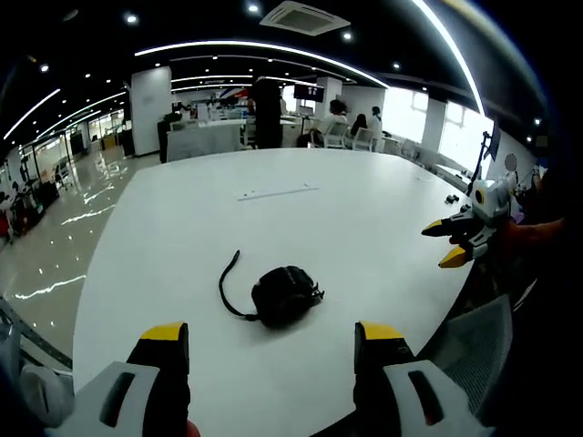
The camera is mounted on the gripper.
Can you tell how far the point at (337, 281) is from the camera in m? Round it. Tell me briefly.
Close to 0.34 m.
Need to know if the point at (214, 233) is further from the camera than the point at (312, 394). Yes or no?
Yes
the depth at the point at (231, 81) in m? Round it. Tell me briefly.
Roughly 5.24 m.
